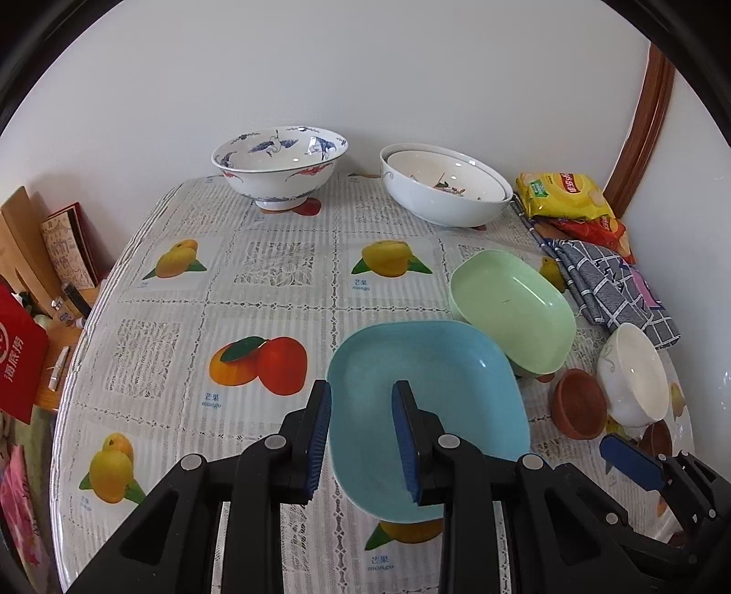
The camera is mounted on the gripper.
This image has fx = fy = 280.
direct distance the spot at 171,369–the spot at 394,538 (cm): 22
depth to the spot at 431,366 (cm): 22
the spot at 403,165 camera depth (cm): 39
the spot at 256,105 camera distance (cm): 33
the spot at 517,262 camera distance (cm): 30
